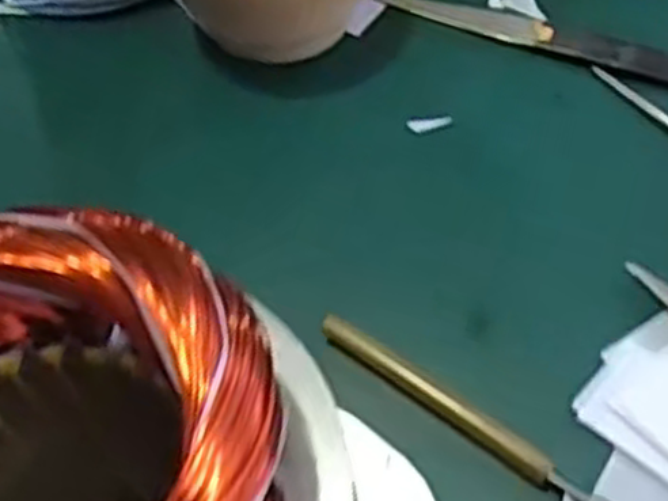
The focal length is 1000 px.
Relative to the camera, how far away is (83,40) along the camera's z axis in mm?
580

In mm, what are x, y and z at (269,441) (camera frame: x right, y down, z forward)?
(-14, 44, 228)

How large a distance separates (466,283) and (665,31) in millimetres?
188

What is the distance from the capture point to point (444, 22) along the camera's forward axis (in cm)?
55.9

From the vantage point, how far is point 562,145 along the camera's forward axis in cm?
50.2

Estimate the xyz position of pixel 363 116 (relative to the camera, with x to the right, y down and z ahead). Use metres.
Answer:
(0.017, -0.070, 0.529)

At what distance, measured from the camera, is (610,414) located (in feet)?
1.363

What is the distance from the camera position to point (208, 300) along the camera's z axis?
243 millimetres

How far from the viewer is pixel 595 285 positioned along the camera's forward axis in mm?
460

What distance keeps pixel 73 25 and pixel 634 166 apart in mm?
322

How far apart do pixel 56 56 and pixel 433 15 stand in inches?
8.33

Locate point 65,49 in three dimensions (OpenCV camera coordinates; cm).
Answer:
(-14.7, -11.1, 57.5)

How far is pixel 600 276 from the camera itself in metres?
0.462

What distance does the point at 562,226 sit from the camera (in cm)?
48.1

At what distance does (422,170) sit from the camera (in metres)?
0.509
